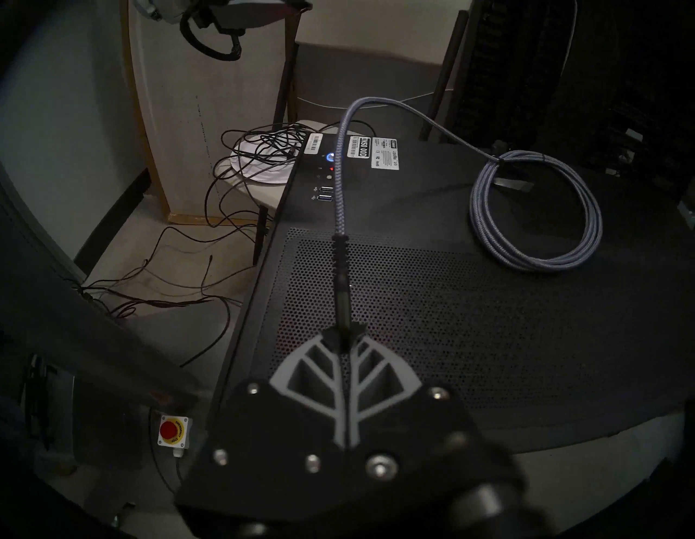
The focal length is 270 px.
* **closer to camera (the spot at pixel (441,58) vs the spot at pixel (438,333)):** The spot at pixel (438,333).
* **closer to camera (the spot at pixel (354,157) vs the spot at pixel (519,444)):** The spot at pixel (519,444).
* **closer to camera (the spot at pixel (384,173) vs the spot at pixel (468,312)):** The spot at pixel (468,312).
* **3D distance between the spot at pixel (441,58) and the spot at pixel (519,444):** 737 millimeters.
* **depth of the spot at pixel (433,271):** 203 millimeters.
